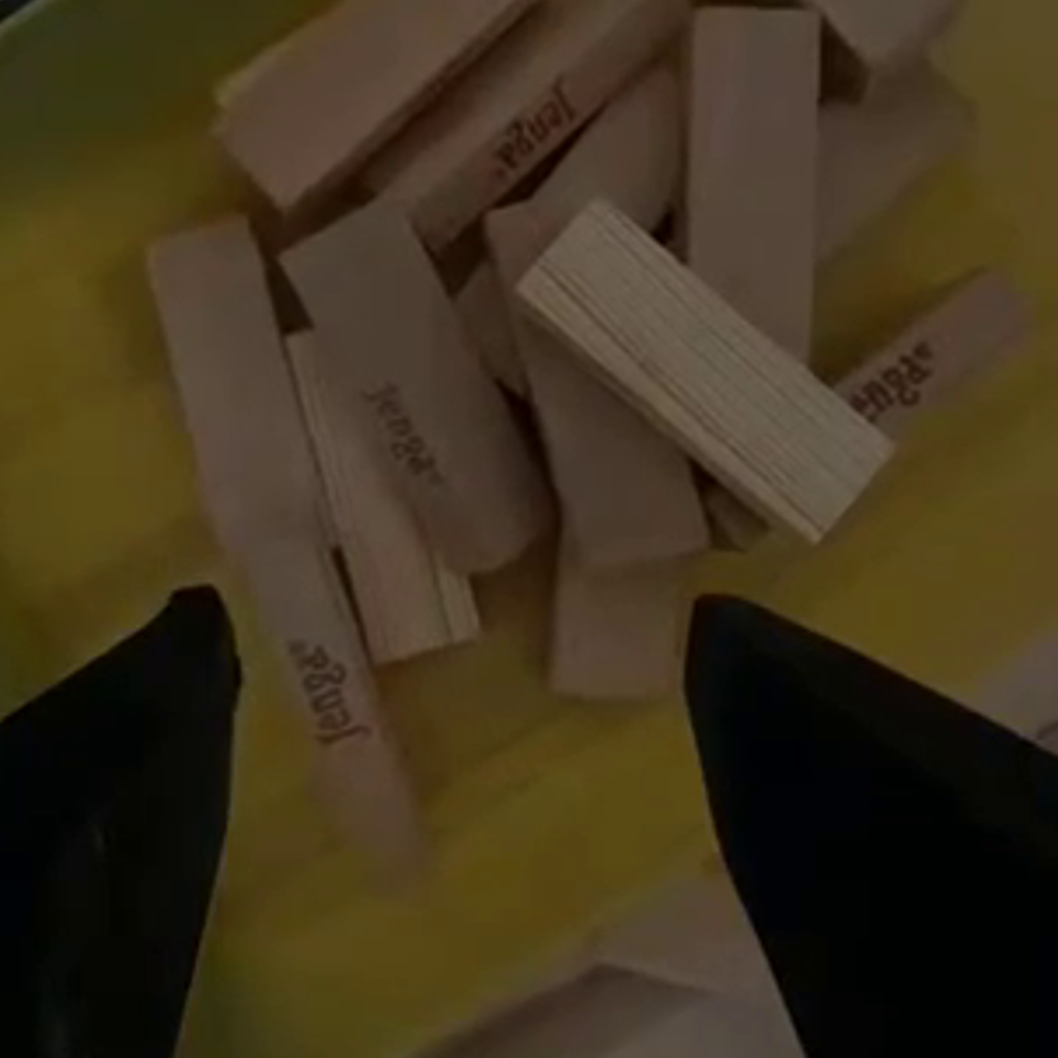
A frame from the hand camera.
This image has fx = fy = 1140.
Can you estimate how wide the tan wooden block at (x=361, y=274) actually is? around 2.5 centimeters
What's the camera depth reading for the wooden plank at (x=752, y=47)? around 22.1 centimeters
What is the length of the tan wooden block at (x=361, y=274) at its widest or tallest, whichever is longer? around 7.5 centimeters
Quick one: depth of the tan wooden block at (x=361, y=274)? around 22.7 centimeters
